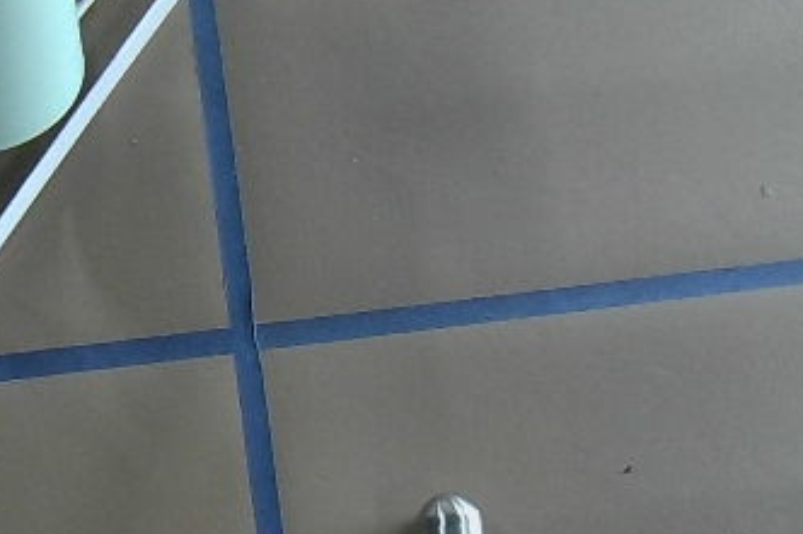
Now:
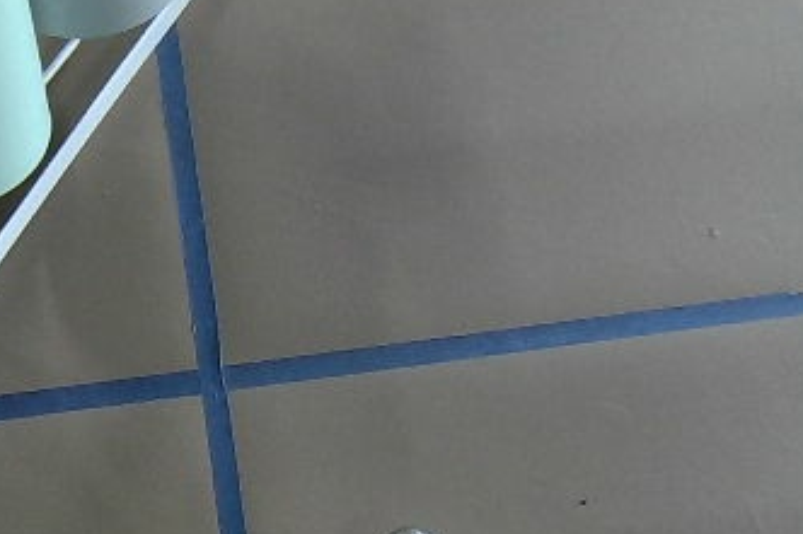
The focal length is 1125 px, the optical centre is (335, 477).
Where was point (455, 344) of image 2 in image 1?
[498, 304]
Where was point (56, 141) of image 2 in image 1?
[88, 82]
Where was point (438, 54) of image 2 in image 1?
[483, 0]
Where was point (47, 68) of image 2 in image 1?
[80, 4]
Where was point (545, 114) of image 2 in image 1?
[593, 65]
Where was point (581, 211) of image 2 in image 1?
[630, 166]
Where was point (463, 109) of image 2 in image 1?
[507, 58]
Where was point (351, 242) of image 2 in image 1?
[390, 196]
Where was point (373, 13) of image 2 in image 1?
out of view
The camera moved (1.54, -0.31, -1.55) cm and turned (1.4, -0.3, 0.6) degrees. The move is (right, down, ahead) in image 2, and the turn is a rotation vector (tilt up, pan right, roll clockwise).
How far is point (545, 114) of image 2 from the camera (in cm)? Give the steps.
Same point in image 1: (593, 65)
Lens distortion: small
Without the rotation = (593, 65) rotated by (-1.4, 0.3, -0.6) degrees = (593, 93)
Parallax in x = 593 - 545 = 48 px
Pixels from centre = 593 - 335 = 258 px
Depth = (focal length * move right - pixels from centre * move ahead) / parallax = (1125 * 1.54 - 258 * (-1.55)) / 48 = (1732.5 - (-399.9)) / 48 = 2132.4 / 48 = 44.4 cm
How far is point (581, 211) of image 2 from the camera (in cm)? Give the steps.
Same point in image 1: (630, 166)
Lens distortion: small
Without the rotation = (630, 166) rotated by (-1.4, 0.3, -0.6) degrees = (631, 192)
Parallax in x = 631 - 581 = 50 px
Pixels from centre = 631 - 335 = 296 px
Depth = (focal length * move right - pixels from centre * move ahead) / parallax = (1125 * 1.54 - 296 * (-1.55)) / 50 = (1732.5 - (-458.8)) / 50 = 2191.3 / 50 = 43.8 cm
